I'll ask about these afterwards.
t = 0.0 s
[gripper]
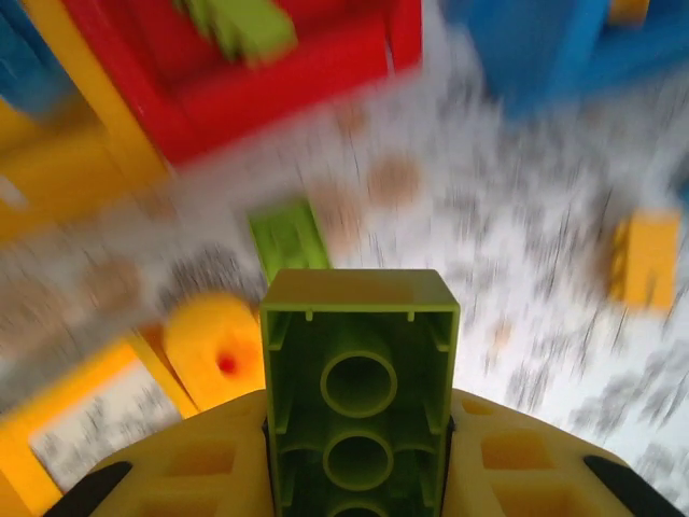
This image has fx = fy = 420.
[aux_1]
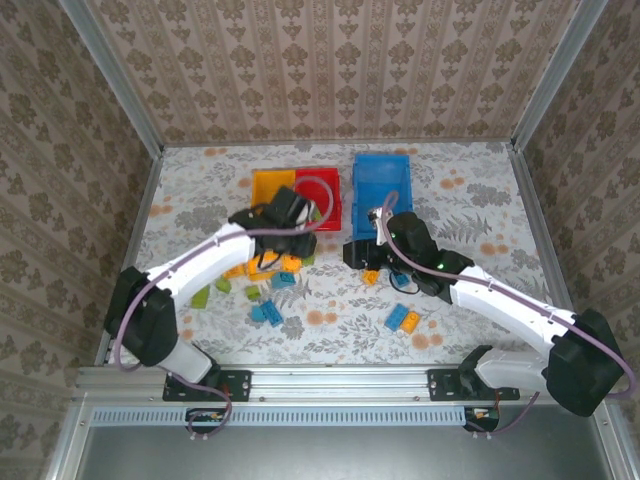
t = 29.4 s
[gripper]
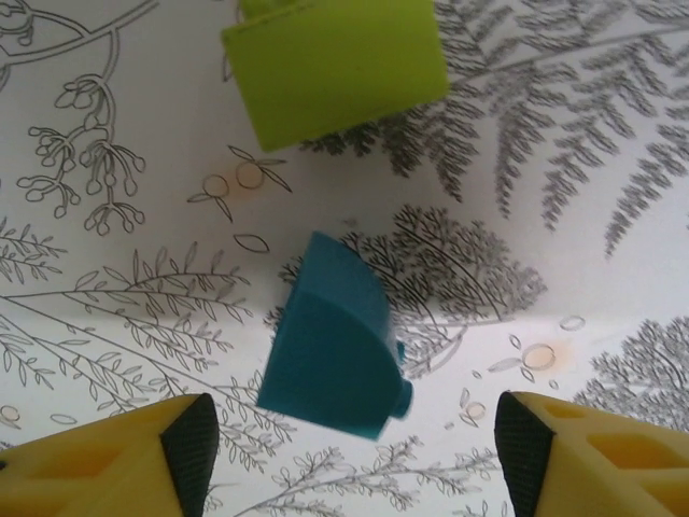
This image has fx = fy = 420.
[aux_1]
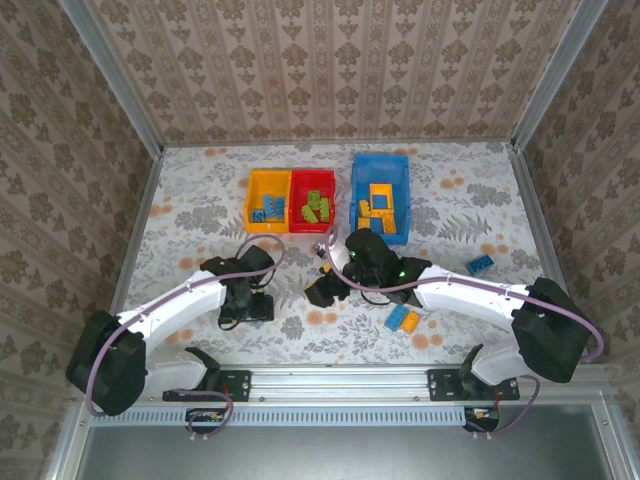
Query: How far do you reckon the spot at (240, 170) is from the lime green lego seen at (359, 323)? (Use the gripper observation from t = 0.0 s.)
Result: 6.1 inches or so.
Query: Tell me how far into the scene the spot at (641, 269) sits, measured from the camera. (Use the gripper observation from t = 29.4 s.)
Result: Its depth is about 4.4 inches.
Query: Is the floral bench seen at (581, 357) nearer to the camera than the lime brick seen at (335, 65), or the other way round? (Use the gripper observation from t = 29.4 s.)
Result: Going with the lime brick.
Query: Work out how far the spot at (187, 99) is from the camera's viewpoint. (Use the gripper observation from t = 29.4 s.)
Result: 3.8 inches from the camera.
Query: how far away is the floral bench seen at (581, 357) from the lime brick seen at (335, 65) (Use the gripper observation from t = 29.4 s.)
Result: That's roughly 4.3 inches.
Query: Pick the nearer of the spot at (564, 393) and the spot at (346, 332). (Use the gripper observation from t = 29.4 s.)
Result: The spot at (346, 332) is closer.
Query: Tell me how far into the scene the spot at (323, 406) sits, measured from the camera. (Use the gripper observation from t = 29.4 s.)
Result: About 3.5 inches from the camera.
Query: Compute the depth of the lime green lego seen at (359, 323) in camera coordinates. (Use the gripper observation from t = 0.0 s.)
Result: The depth is 2.9 inches.
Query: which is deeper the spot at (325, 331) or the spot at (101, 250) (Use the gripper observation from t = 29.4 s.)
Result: The spot at (101, 250), it's more distant.
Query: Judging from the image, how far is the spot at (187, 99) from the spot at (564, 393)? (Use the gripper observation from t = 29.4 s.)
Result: Roughly 5.2 inches in a straight line.
